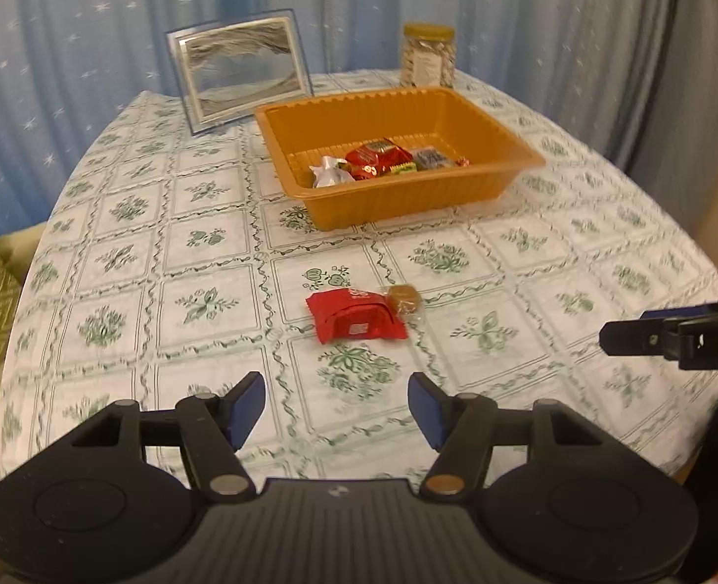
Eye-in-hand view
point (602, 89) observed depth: 38.5 inches.
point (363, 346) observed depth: 10.1 inches.
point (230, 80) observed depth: 18.2 inches.
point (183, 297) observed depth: 11.0 inches.
